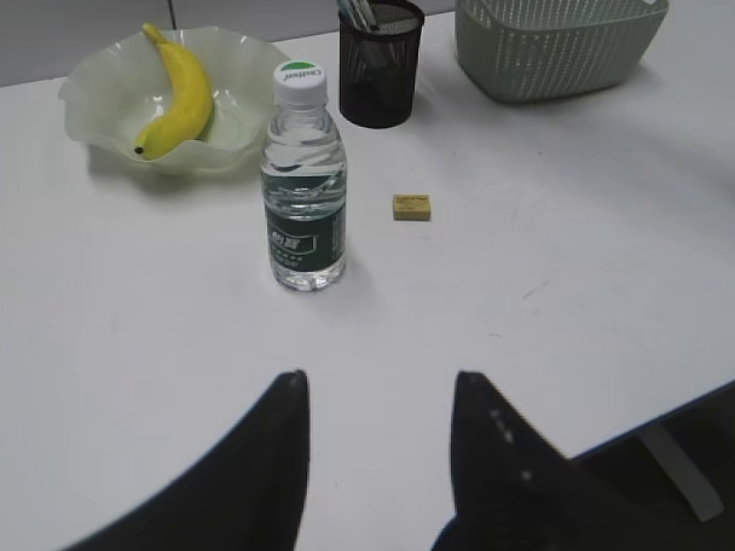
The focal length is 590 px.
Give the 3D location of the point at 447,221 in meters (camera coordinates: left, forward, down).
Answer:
(-0.071, 0.520, -0.047)

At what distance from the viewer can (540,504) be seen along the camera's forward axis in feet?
0.244

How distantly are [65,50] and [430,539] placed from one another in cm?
59.5

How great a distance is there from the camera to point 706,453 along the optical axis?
1.163m

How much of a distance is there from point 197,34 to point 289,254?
312 mm

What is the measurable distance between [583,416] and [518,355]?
5.8 centimetres

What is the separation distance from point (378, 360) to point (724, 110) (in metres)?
0.516

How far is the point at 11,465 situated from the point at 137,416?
7.3cm

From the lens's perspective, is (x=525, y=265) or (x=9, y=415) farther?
(x=525, y=265)

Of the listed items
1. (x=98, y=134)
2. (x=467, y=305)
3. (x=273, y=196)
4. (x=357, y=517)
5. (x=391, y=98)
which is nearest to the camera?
(x=357, y=517)

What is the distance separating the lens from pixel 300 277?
17.62 inches

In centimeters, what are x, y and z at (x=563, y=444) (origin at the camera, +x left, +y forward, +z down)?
(-12.6, 38.8, 10.8)

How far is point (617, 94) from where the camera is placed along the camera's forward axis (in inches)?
26.43

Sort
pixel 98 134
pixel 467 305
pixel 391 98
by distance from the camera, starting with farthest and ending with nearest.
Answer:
pixel 391 98, pixel 98 134, pixel 467 305

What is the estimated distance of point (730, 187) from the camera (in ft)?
1.870

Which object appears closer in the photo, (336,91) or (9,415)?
(9,415)

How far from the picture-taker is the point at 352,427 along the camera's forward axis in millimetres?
387

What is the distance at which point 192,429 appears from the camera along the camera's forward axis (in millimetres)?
381

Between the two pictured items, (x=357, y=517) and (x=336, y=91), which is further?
(x=336, y=91)

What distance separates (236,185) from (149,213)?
0.079 meters

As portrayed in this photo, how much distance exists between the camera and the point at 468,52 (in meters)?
0.652

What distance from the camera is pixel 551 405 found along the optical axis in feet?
1.333

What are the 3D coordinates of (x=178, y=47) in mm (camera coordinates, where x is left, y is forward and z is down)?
(189, 590, -228)
